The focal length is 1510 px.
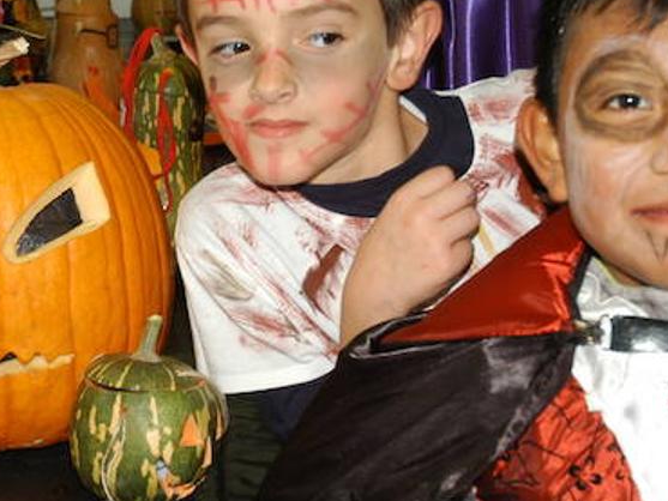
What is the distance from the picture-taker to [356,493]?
139 cm

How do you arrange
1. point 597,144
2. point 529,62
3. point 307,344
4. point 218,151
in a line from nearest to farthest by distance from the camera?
point 597,144 < point 307,344 < point 529,62 < point 218,151

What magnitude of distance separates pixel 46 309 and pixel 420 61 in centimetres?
53

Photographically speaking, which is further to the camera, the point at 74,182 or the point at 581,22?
the point at 74,182

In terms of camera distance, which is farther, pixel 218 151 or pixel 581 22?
pixel 218 151

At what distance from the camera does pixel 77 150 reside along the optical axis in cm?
180

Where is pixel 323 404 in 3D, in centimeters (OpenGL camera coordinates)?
(-1, -15, -147)

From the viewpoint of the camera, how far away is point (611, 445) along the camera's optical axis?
1.38 m

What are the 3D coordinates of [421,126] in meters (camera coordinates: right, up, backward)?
(0.11, 0.15, -1.89)

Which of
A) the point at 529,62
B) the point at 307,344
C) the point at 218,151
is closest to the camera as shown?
the point at 307,344

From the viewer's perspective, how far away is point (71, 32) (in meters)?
3.33

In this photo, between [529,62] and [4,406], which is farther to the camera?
[529,62]

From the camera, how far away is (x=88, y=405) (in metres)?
1.60

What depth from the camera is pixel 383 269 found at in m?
1.59

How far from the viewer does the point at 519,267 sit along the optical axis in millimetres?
1445

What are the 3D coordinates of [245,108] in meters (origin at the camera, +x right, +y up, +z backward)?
(-0.10, 0.16, -1.69)

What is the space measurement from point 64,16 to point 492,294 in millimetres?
2136

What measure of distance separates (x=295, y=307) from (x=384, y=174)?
20 cm

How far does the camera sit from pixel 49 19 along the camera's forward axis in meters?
4.53

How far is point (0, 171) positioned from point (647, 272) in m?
0.77

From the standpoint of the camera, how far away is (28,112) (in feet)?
5.92

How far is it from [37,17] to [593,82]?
8.19 feet

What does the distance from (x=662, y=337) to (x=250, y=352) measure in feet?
1.67
